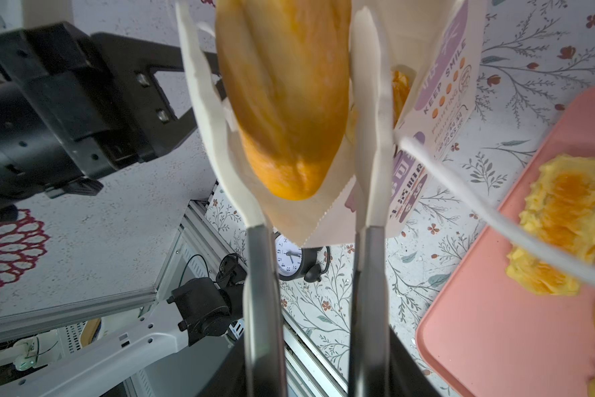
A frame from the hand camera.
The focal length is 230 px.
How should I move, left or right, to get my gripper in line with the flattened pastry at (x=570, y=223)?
right

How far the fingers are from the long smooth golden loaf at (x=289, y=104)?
8.8cm

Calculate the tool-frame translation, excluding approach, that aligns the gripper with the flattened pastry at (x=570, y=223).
right 25.6cm, down 3.8cm

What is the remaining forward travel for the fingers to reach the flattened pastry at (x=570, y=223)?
12.6cm

